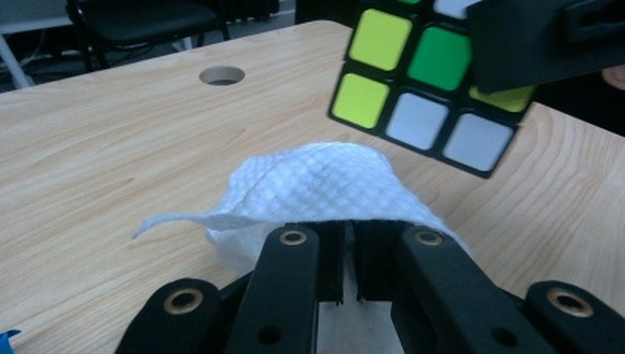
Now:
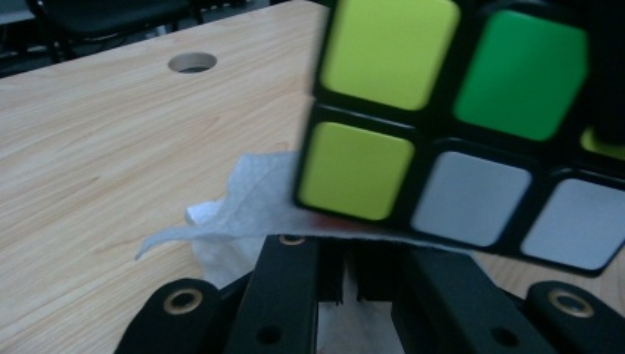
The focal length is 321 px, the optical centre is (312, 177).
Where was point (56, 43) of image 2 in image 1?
[90, 49]
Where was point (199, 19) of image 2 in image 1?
[225, 32]
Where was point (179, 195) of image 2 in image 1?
[206, 199]
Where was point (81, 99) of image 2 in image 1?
[119, 105]
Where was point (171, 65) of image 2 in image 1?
[202, 77]
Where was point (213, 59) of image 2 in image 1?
[241, 73]
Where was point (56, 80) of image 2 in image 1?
[97, 86]
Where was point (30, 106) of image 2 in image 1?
[73, 109]
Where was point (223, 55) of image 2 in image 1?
[250, 70]
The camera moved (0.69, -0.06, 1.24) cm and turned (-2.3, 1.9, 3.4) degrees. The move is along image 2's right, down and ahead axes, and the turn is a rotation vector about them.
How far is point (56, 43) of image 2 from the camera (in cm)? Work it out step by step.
Same point in image 1: (90, 49)
Lens distortion: small
Corrected for the turn = (90, 49) rotated by (2.3, -1.9, -3.4) degrees = (62, 45)
Parallax in x = 62 - 56 = 6 px, too small to triangulate
Depth ~ 89.3 cm
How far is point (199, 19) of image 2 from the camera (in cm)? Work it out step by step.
Same point in image 1: (225, 32)
Lens distortion: small
Corrected for the turn = (225, 32) rotated by (2.3, -1.9, -3.4) degrees = (203, 21)
Parallax in x = 203 - 199 = 4 px, too small to triangulate
Depth ~ 106.0 cm
